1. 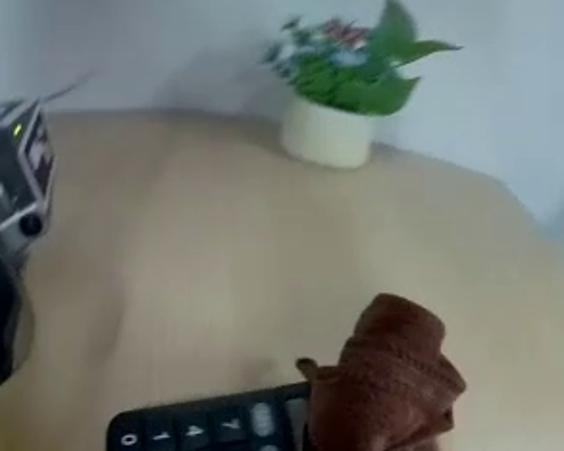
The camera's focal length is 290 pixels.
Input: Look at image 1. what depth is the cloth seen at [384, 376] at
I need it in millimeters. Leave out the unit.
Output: 79
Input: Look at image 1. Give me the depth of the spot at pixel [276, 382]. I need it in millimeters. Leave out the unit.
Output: 166
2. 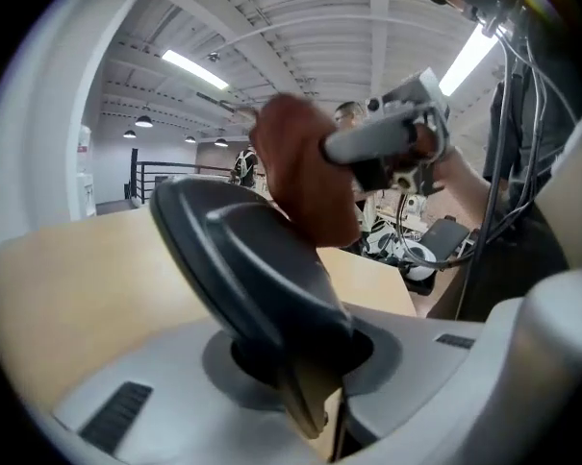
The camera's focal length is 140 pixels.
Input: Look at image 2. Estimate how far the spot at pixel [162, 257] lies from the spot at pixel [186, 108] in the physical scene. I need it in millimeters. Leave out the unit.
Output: 5328
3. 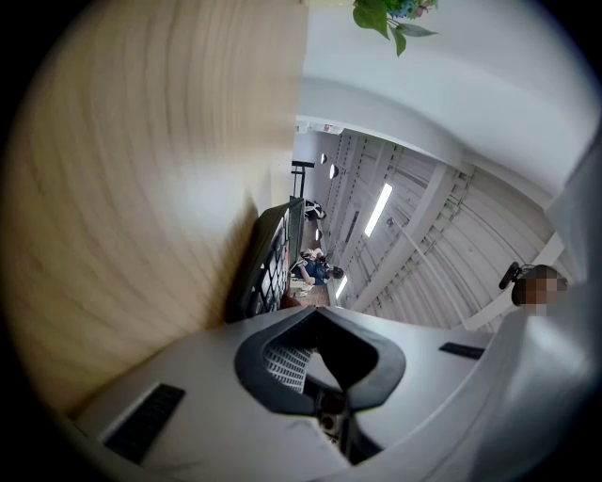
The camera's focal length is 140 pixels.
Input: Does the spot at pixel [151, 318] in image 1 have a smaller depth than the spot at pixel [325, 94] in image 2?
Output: Yes.
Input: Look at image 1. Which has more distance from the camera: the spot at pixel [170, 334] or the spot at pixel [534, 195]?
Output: spot at pixel [534, 195]
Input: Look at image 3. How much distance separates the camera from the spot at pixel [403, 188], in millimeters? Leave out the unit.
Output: 2589
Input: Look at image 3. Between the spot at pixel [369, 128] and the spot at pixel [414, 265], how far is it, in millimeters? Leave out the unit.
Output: 2455
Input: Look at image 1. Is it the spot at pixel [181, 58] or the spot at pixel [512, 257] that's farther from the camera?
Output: spot at pixel [181, 58]
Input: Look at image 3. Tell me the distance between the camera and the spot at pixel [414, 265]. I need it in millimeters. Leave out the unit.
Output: 2284
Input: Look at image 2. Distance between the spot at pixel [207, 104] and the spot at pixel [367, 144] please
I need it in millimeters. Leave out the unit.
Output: 4991
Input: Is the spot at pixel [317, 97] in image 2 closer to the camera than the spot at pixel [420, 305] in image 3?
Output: No.
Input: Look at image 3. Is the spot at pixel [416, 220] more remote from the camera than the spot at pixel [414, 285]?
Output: No.
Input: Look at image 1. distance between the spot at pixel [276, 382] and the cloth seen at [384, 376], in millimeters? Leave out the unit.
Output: 107
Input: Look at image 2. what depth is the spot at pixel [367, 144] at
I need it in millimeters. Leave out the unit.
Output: 84
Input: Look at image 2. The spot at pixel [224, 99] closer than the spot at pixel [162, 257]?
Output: No.
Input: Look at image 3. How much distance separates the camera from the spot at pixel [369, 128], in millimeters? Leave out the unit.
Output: 928
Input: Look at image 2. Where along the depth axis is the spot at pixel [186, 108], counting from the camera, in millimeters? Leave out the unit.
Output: 2881
